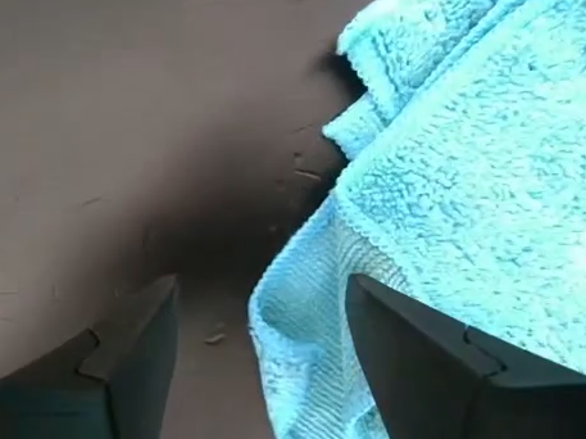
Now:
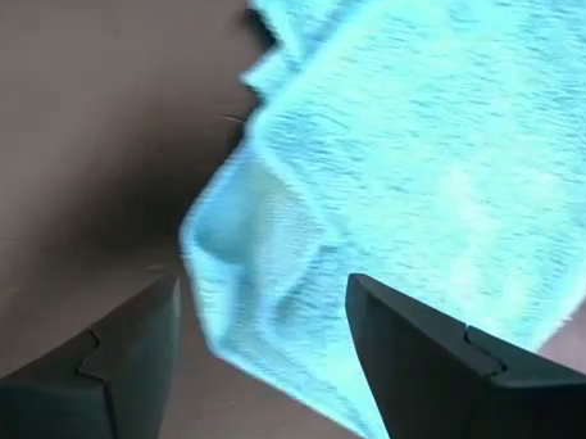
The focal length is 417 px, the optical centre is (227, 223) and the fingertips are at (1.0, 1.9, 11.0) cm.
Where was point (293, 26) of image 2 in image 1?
[383, 71]
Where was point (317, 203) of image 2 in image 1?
[410, 276]
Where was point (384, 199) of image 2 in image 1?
[493, 273]
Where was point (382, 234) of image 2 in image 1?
[490, 316]
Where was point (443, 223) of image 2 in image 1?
[570, 305]
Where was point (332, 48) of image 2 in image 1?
[431, 95]
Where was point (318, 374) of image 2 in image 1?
out of view
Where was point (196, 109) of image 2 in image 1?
[268, 165]
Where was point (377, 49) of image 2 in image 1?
[487, 95]
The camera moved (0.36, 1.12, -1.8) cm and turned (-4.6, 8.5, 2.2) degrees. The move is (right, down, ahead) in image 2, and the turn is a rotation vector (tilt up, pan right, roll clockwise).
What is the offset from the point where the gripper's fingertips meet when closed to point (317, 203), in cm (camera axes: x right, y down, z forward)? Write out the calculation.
In image 1: (410, 276)
Lens distortion: small
Without the rotation = (410, 276) rotated by (4.6, -8.5, -2.2) degrees = (341, 235)
Parallax in y = 235 - 203 = 32 px
Pixels from centre = 235 - 223 = 12 px
Depth = (focal length * move down - pixels from centre * move ahead) / parallax = (417 * 1.12 - 12 * (-1.8)) / 32 = (467.04 - (-21.6)) / 32 = 488.64 / 32 = 15.3 cm
Right of the camera = (x - centre x) * depth / focal length = (317 - 227) * 15.3 / 417 = 3.3 cm
Down from the camera = (y - centre y) * depth / focal length = (203 - 223) * 15.3 / 417 = -0.7 cm
From the fingertips = (right, down, depth) - fingertips = (3.3, -0.7, 15.3) - (1.0, 1.9, 11.0) = (2.3, -2.6, 4.3) cm
Is that point where the fingertips would close? no
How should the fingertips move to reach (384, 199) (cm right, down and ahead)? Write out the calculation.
In image 1: (493, 273)
Lens distortion: small
Without the rotation = (493, 273) rotated by (4.6, -8.5, -2.2) degrees = (413, 228)
Parallax in x = 413 - 384 = 29 px
Pixels from centre = 413 - 227 = 186 px
Depth = (focal length * move right - pixels from centre * move ahead) / parallax = (417 * 0.36 - 186 * (-1.8)) / 29 = (150.12 - (-334.8)) / 29 = 484.92 / 29 = 16.7 cm
Right of the camera = (x - centre x) * depth / focal length = (384 - 227) * 16.7 / 417 = 6.3 cm
Down from the camera = (y - centre y) * depth / focal length = (199 - 223) * 16.7 / 417 = -1.0 cm
From the fingertips = (right, down, depth) - fingertips = (6.3, -1.0, 16.7) - (1.0, 1.9, 11.0) = (5.3, -2.9, 5.7) cm
Is that point where the fingertips would close? no
